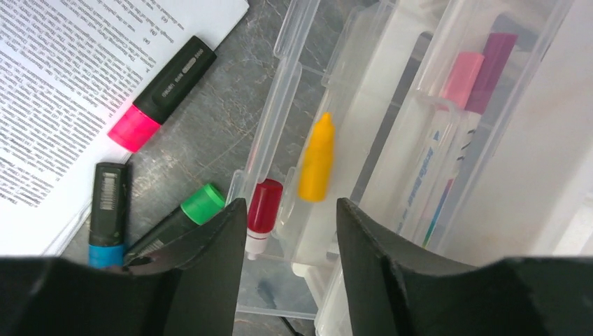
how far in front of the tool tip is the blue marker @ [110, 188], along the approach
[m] 0.064 meters more.
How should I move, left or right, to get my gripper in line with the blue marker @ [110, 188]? The blue marker @ [110, 188]? left.
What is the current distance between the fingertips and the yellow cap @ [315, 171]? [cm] Distance is 8.9 centimeters.
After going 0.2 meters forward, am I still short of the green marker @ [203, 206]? no
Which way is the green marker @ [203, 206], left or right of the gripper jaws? It's left for the green marker @ [203, 206].
